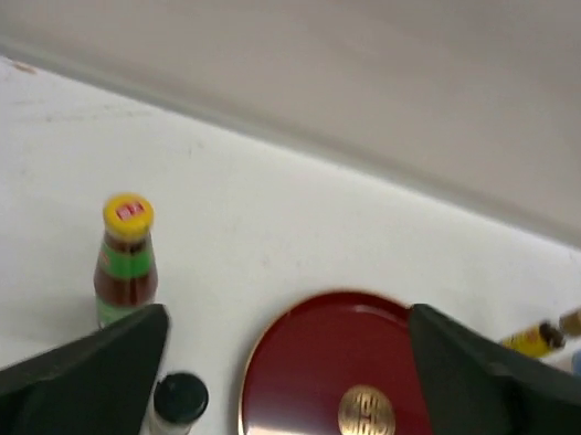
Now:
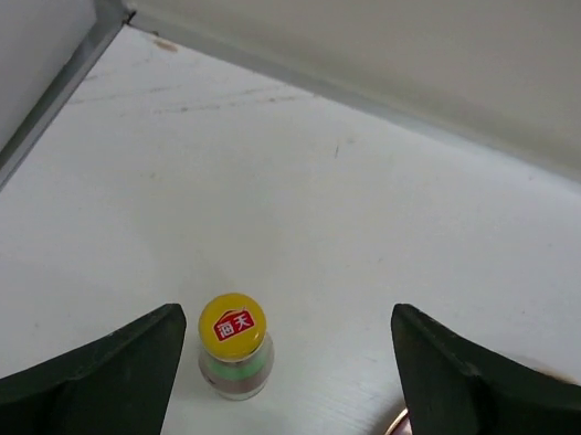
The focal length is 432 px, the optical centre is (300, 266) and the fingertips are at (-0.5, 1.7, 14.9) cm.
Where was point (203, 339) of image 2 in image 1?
[107, 221]
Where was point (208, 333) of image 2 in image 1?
[111, 216]
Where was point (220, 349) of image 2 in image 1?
[121, 227]
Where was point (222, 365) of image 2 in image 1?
[120, 254]
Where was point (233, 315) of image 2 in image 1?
[129, 204]
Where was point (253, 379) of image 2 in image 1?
[142, 288]
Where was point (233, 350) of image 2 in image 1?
[132, 228]
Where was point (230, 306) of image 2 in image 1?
[127, 198]
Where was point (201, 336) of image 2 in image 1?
[106, 221]
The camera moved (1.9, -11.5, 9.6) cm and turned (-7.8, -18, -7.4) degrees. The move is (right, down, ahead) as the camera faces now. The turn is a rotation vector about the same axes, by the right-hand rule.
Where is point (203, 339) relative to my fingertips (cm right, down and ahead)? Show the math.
Same point in image 1: (107, 221)
Lens distortion: small
With the camera's turn undone = (107, 221) rotated by (7.8, 18, 7.4) degrees = (261, 151)
Shift in y = 151 - 339 = -188 px
Pixels from centre = 151 - 266 = -115 px
Depth = (focal length · move down - pixels from centre · move ahead) / shift = (432 · (-11.5) - (-115) · 9.6) / (-188) = (-4968 - (-1104)) / (-188) = -3864 / (-188) = 20.6 cm
Right of the camera = (x - centre x) · depth / focal length = (203 - 300) · 20.6 / 432 = -4.6 cm
Down from the camera = (y - centre y) · depth / focal length = (339 - 266) · 20.6 / 432 = 3.5 cm
Offset = (right, down, depth) - fingertips = (-4.6, 3.5, 20.6) - (-0.5, 1.7, 14.9) = (-4.1, 1.8, 5.7) cm
Between the fingers? no
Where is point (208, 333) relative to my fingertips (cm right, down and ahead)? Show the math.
Same point in image 1: (111, 216)
Lens distortion: small
With the camera's turn undone = (111, 216) rotated by (7.8, 18, 7.4) degrees = (265, 147)
Shift in y = 147 - 333 = -186 px
Pixels from centre = 147 - 266 = -119 px
Depth = (focal length · move down - pixels from centre · move ahead) / shift = (432 · (-11.5) - (-119) · 9.6) / (-186) = (-4968 - (-1142.4)) / (-186) = -3825.6 / (-186) = 20.6 cm
Right of the camera = (x - centre x) · depth / focal length = (208 - 300) · 20.6 / 432 = -4.4 cm
Down from the camera = (y - centre y) · depth / focal length = (333 - 266) · 20.6 / 432 = 3.2 cm
Offset = (right, down, depth) - fingertips = (-4.4, 3.2, 20.6) - (-0.5, 1.7, 14.9) = (-3.9, 1.5, 5.7) cm
Between the fingers? no
